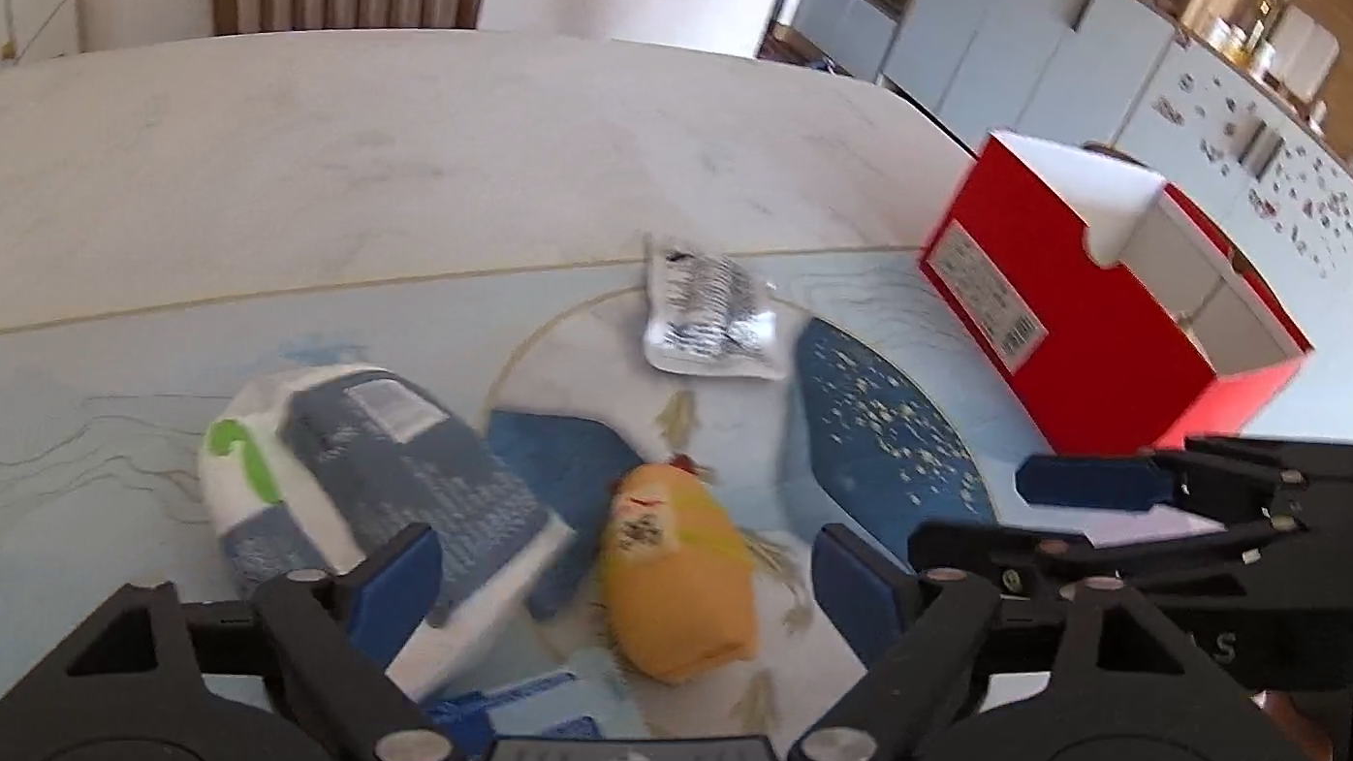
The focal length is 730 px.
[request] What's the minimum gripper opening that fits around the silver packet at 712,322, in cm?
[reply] I'd estimate 6.3 centimeters.
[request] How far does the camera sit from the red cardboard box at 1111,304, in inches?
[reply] The depth is 12.9 inches.
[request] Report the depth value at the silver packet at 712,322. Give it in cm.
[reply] Depth: 34.3 centimeters.
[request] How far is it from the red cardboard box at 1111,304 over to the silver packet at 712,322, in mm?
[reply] roughly 220 millimeters
